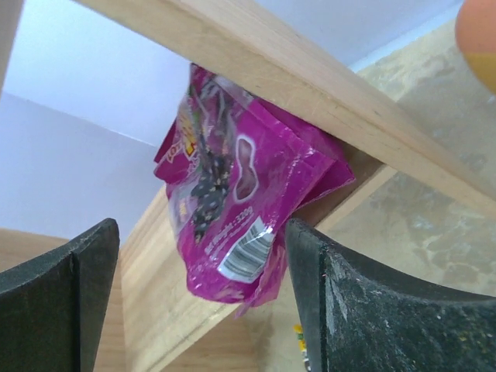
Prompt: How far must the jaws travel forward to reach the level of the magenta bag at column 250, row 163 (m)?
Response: Close to 0.044 m.

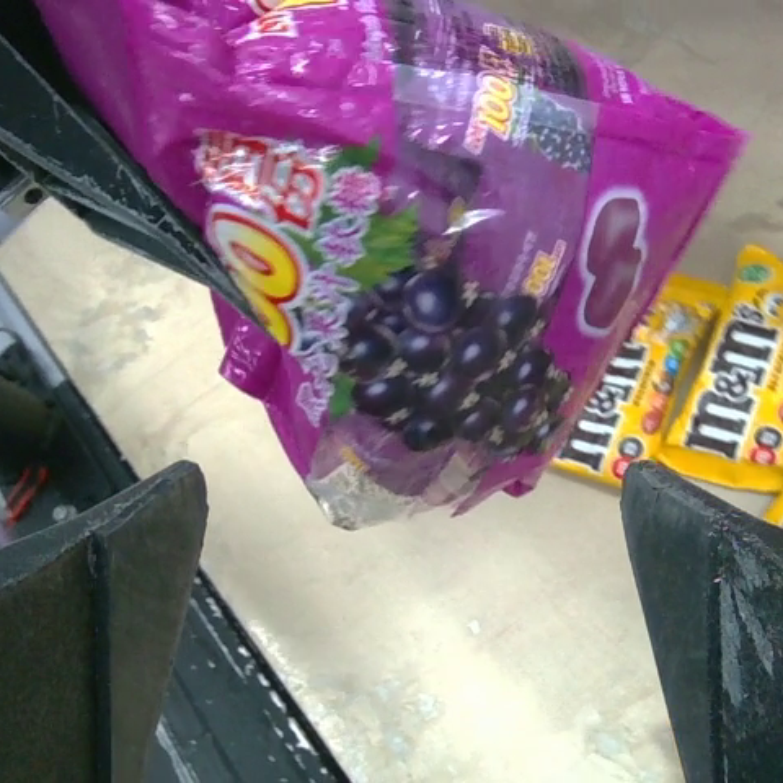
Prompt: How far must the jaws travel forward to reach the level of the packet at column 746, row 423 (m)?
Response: Close to 0.124 m.

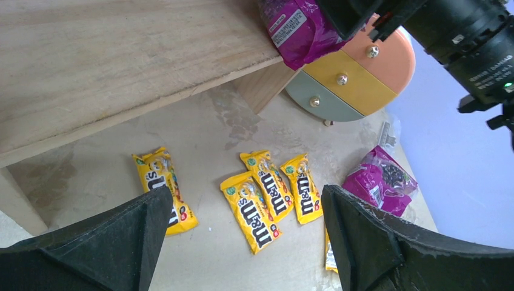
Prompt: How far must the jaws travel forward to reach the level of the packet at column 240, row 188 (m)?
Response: Close to 0.156 m.

